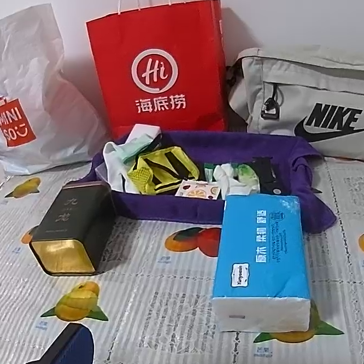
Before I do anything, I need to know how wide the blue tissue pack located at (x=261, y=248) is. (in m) 0.09
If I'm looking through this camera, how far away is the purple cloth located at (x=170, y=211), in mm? 453
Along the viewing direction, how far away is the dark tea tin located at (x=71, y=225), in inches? 15
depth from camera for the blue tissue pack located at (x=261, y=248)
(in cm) 33
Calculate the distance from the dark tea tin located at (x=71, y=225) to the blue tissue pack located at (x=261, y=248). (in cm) 23
